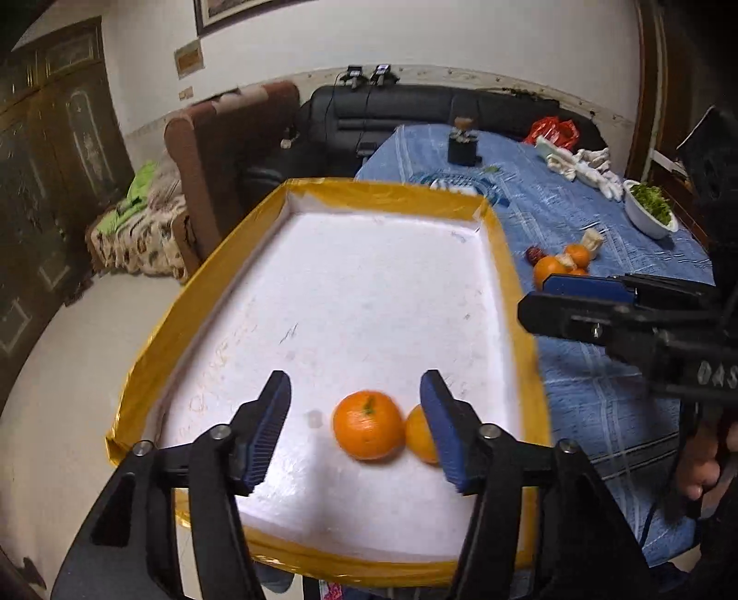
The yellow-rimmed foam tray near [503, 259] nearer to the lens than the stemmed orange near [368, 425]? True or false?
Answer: False.
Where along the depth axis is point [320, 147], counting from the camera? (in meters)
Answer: About 1.43 metres.
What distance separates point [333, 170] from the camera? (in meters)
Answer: About 1.41 metres.
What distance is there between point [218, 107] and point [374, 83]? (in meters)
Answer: About 0.89 metres.
